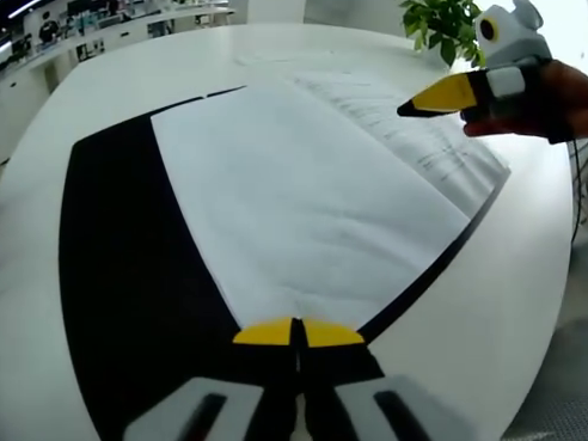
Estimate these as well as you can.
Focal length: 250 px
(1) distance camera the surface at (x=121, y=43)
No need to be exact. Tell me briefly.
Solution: Its depth is about 1291 millimeters.
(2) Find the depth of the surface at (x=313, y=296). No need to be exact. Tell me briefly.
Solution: It's 136 millimeters away.
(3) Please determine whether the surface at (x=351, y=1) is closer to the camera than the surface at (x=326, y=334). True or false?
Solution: False.
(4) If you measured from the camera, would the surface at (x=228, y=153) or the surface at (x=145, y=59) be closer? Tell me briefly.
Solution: The closer one is the surface at (x=228, y=153).
